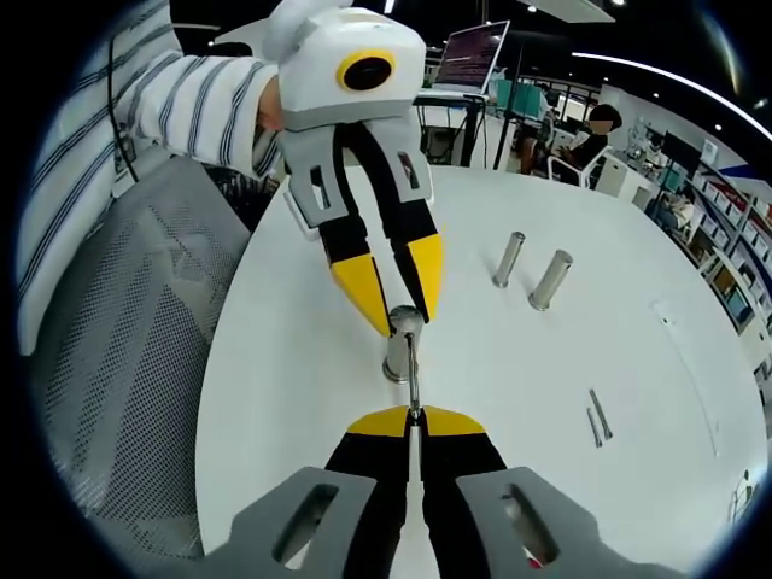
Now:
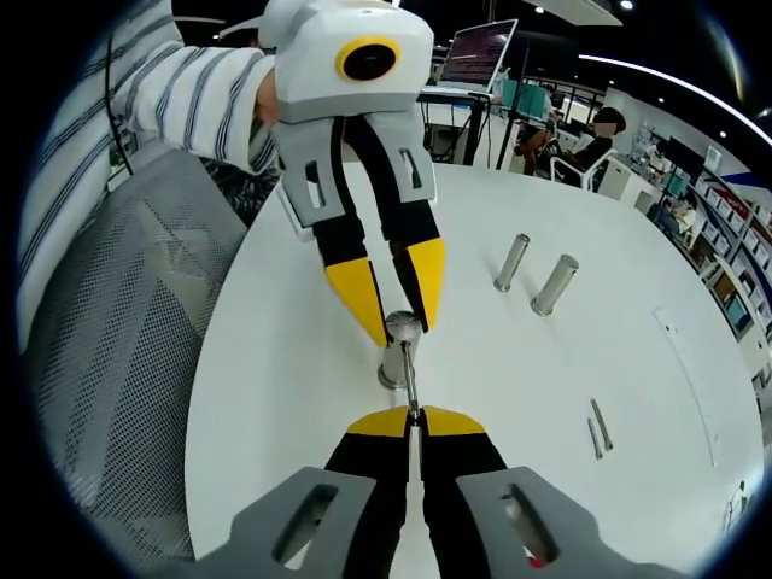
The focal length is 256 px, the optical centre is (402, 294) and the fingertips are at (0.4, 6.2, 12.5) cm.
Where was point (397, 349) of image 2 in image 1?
[401, 340]
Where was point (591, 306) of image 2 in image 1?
[588, 301]
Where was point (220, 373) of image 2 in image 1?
[229, 371]
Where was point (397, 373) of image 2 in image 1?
[401, 365]
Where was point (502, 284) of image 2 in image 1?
[500, 280]
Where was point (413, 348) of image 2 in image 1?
[416, 339]
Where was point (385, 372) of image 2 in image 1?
[389, 365]
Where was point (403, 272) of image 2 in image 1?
[404, 267]
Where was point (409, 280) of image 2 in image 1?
[410, 275]
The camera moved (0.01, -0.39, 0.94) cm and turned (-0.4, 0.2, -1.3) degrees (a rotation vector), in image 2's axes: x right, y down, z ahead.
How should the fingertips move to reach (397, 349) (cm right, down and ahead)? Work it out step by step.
In image 1: (401, 340)
Lens distortion: small
With the camera's turn undone = (401, 340) rotated by (0.4, -0.2, 1.3) degrees = (399, 338)
Parallax in y = 338 - 349 = -11 px
Pixels from centre = 338 - 294 = 44 px
Depth = (focal length * move down - pixels from centre * move ahead) / parallax = (256 * (-0.39) - 44 * 0.94) / (-11) = (-99.84 - 41.36) / (-11) = -141.2 / (-11) = 12.8 cm
Right of the camera = (x - centre x) * depth / focal length = (397 - 402) * 12.8 / 256 = -0.2 cm
Down from the camera = (y - centre y) * depth / focal length = (349 - 294) * 12.8 / 256 = 2.8 cm
Offset = (right, down, depth) - fingertips = (-0.2, 2.8, 12.8) - (0.4, 6.2, 12.5) = (-0.6, -3.4, 0.3) cm
Is that point where the fingertips would close? no
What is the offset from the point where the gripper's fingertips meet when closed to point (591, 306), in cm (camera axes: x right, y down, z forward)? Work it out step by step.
In image 1: (588, 301)
Lens distortion: too large to triangulate
Estimated depth ~ 24.3 cm
Right of the camera ~ 22.6 cm
Down from the camera ~ 1.5 cm
Offset = (right, down, depth) - fingertips = (22.6, 1.5, 24.3) - (0.4, 6.2, 12.5) = (22.2, -4.7, 11.8) cm
Is that point where the fingertips would close? no
